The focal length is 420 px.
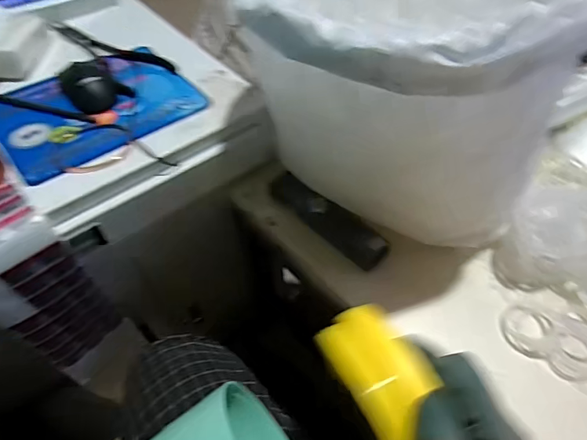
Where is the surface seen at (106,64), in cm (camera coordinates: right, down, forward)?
(-28.2, -23.6, 66.1)

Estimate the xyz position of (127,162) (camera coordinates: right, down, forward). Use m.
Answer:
(-0.202, -0.071, 0.532)

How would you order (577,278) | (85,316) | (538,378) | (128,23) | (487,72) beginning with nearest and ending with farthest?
(487,72) → (538,378) → (577,278) → (85,316) → (128,23)

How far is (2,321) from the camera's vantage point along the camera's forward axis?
0.517 metres

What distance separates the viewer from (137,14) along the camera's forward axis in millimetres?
820

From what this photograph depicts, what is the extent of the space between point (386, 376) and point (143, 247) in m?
0.457

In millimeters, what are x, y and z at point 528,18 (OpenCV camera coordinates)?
(178, -152, 302)

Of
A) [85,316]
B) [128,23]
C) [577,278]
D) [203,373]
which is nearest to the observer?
[203,373]

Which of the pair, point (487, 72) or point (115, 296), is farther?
point (115, 296)

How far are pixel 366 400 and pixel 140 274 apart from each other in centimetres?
47.6

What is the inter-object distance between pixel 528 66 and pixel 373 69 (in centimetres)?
12.5

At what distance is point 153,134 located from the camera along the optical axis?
1.838 ft

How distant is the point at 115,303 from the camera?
627 mm

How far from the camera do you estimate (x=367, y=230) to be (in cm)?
56.8

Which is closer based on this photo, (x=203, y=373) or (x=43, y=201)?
(x=203, y=373)

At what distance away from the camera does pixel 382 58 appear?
31.1 centimetres

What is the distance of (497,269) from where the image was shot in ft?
1.866

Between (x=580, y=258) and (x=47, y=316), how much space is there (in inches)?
27.14

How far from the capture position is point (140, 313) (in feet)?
2.251

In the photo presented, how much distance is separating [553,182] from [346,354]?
51.6 centimetres

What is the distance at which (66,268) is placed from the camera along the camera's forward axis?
1.738 feet

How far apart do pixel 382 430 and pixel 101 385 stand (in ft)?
1.889
